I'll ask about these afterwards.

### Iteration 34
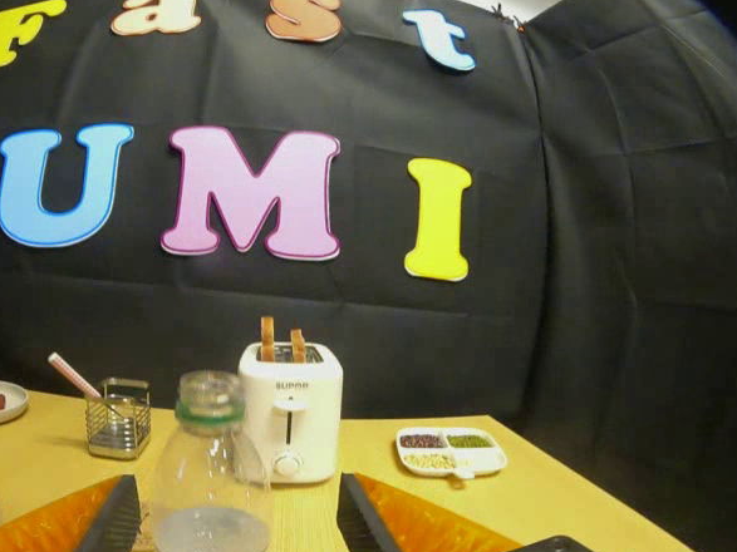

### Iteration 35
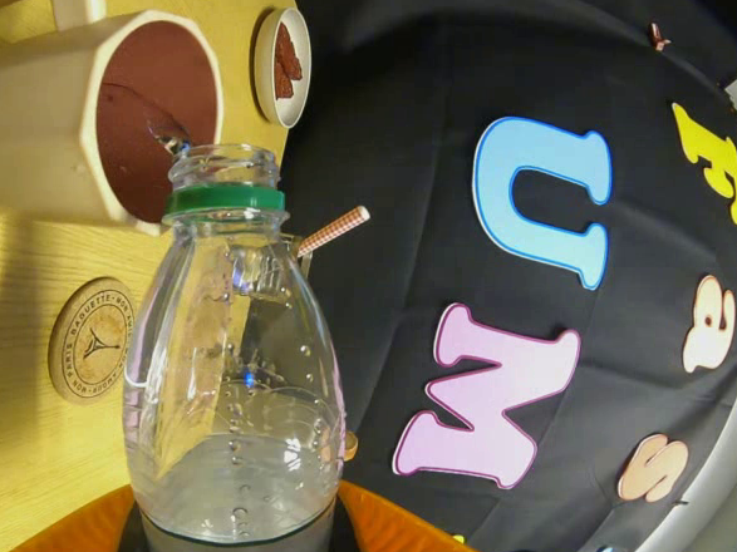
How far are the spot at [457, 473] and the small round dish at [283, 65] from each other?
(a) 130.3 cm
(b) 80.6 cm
b
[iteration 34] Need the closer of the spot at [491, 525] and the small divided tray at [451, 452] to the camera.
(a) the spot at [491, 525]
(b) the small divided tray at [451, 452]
a
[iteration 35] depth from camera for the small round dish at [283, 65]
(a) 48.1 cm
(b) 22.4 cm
a
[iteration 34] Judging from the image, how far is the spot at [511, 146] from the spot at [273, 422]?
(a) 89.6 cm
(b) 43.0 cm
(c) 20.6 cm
a
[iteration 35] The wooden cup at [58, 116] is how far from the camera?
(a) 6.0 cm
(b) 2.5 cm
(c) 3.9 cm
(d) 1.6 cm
a
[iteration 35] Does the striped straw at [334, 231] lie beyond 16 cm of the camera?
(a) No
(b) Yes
b
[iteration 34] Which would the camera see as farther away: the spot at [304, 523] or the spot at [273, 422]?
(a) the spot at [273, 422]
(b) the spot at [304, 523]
a
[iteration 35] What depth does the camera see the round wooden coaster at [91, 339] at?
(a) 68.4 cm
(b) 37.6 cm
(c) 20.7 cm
c
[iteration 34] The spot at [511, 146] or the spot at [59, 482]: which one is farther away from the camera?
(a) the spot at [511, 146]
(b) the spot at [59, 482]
a
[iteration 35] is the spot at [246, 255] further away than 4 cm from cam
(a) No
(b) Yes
b
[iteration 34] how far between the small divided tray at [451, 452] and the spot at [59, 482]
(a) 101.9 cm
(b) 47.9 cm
b
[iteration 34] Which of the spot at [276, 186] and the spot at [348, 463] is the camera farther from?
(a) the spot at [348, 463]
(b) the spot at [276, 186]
b
